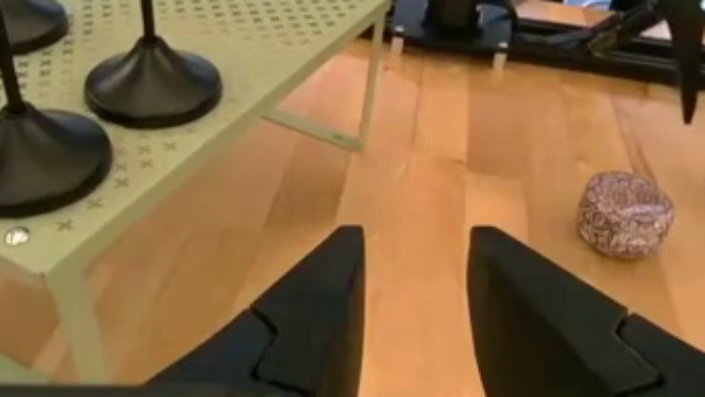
Prompt: The point at [161, 237] or the point at [552, 161], which one's closer?
Response: the point at [161, 237]

Prompt: the point at [173, 273] further than 32 cm from cam
Reply YES or NO.
Response: YES

Prompt: Can you tell me whether the point at [602, 262] or the point at [344, 262] is closer to the camera?
Response: the point at [344, 262]

Prompt: Which one is farther, camera-wise: the point at [184, 90] or the point at [416, 154]?
Response: the point at [416, 154]

